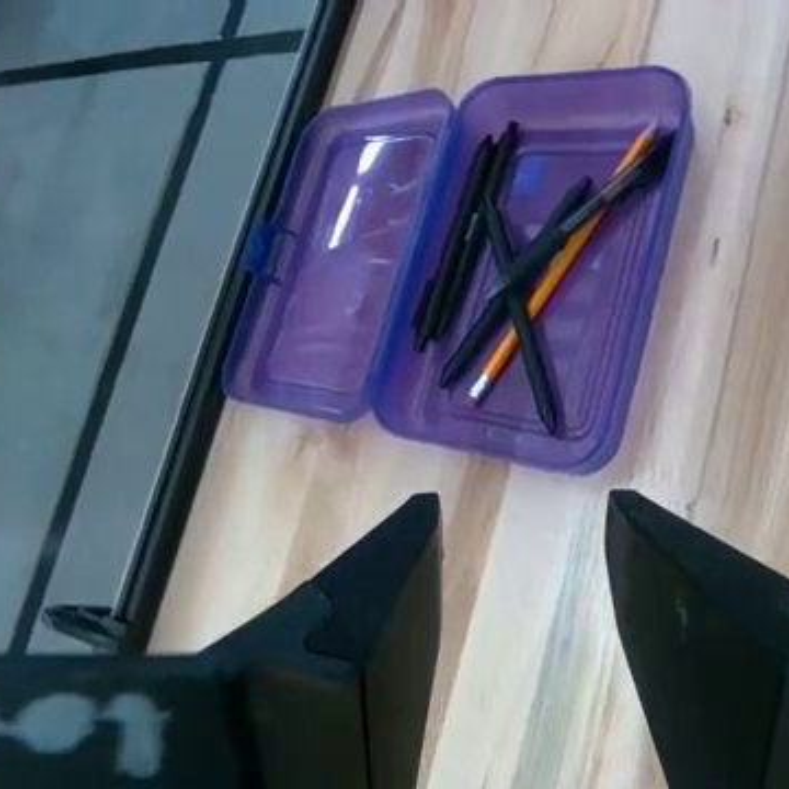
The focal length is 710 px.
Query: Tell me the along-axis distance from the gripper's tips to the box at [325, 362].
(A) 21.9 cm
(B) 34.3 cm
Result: B
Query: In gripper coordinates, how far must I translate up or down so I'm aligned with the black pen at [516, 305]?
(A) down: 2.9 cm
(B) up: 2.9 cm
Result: A
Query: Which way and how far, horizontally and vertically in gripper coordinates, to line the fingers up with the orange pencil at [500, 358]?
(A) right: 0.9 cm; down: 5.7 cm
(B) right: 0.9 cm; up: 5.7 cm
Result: A
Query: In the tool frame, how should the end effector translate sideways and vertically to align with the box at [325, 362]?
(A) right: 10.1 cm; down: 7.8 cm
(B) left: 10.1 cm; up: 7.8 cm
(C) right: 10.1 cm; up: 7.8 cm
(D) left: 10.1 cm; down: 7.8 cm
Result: D
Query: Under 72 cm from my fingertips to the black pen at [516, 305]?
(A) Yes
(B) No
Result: A
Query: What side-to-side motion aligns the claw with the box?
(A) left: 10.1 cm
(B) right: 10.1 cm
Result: A
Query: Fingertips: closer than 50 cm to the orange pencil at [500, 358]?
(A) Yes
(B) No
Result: A
